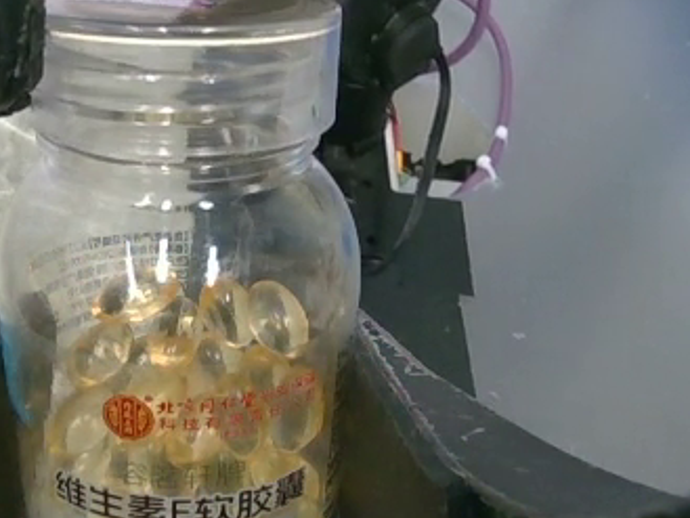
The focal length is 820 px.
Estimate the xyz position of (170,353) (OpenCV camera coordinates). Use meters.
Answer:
(-0.020, 0.011, 0.093)

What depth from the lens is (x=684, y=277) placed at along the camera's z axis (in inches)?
20.16

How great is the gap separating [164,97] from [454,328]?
37.9cm

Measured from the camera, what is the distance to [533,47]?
1.973 feet

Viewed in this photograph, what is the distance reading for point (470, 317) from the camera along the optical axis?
1.502ft

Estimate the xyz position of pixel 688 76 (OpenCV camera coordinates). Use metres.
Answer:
(0.244, -0.132, 0.623)

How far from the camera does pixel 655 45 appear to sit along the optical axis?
636 mm

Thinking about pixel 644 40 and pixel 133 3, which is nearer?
pixel 133 3

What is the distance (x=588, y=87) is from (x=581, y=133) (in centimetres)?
4.8

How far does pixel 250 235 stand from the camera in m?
0.09

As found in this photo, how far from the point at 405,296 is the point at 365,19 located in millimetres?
150

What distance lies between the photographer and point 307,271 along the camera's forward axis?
9.9cm

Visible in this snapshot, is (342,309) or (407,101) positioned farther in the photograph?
(407,101)

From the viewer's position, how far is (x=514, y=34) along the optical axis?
605 mm

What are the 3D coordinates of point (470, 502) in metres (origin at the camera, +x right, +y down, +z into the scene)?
(0.010, 0.019, 0.068)

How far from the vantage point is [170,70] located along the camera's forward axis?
0.08 meters

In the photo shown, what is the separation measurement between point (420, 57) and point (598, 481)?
1.175 feet

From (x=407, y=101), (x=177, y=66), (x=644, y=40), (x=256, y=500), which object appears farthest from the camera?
(x=644, y=40)

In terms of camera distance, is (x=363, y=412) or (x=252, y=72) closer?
(x=252, y=72)

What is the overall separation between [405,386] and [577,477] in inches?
1.14

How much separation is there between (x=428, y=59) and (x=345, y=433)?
0.33 m

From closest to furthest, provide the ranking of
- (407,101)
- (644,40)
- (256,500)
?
(256,500) → (407,101) → (644,40)

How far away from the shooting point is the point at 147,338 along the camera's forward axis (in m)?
0.09
